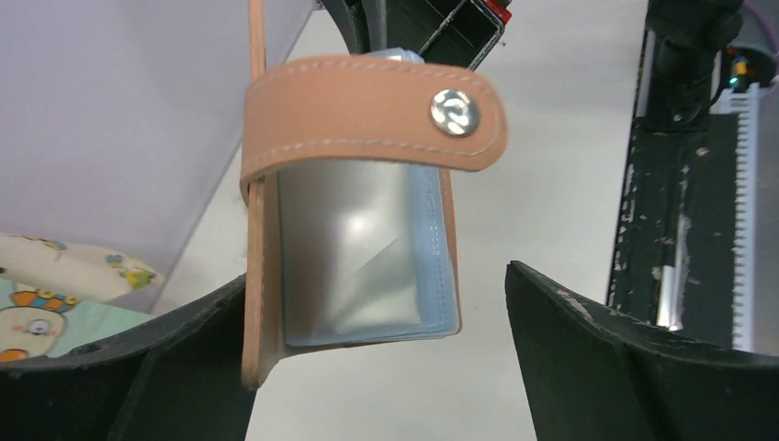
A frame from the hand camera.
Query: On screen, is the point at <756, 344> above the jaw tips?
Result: no
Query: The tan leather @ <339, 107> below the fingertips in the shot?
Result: no
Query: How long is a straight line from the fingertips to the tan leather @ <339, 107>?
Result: 90 mm
